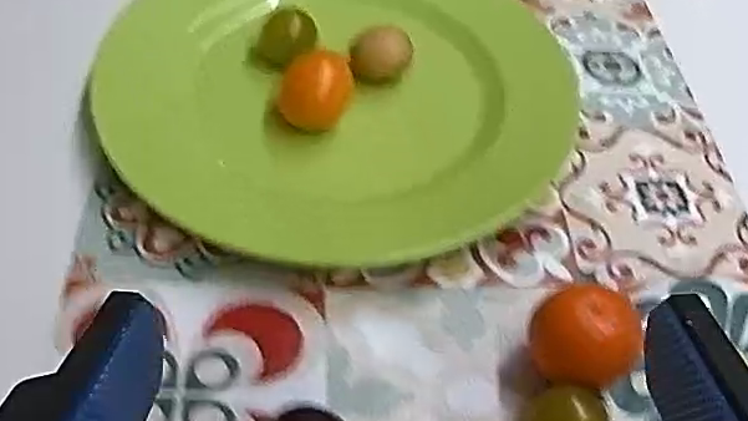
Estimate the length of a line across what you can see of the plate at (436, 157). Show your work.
True size ≈ 21.4 cm
Edge pixels: (90, 104), (576, 104)
Size in pixels = 576 − 90 = 486 px
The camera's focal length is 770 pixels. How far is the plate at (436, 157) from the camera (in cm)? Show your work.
Depth = focal length × true size ÷ size in pixels = 770 × 21.4 ÷ 486 = 33.9 cm
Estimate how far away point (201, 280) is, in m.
0.274
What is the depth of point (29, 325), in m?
0.248
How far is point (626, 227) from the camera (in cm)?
31.5
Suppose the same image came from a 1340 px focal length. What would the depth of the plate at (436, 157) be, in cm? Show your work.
Depth = focal length × true size ÷ size in pixels = 1340 × 21.4 ÷ 486 = 59.0 cm
